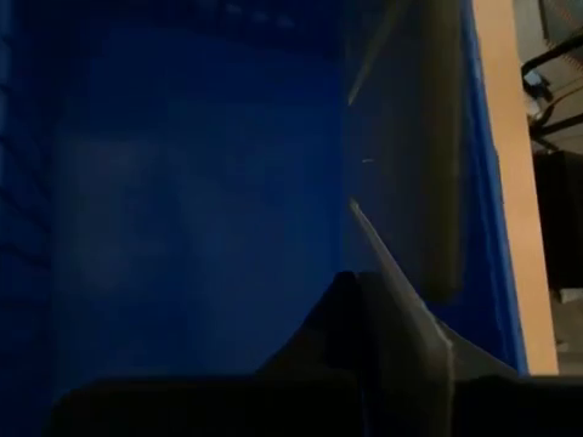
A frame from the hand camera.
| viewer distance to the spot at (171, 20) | 46.7 cm |
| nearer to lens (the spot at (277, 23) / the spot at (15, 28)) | the spot at (15, 28) |
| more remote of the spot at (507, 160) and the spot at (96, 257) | the spot at (507, 160) |
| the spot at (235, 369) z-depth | 42.3 cm |
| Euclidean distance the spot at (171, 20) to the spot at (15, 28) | 21.6 cm |
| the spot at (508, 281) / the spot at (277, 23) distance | 39.0 cm |
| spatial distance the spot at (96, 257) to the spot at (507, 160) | 83.3 cm |
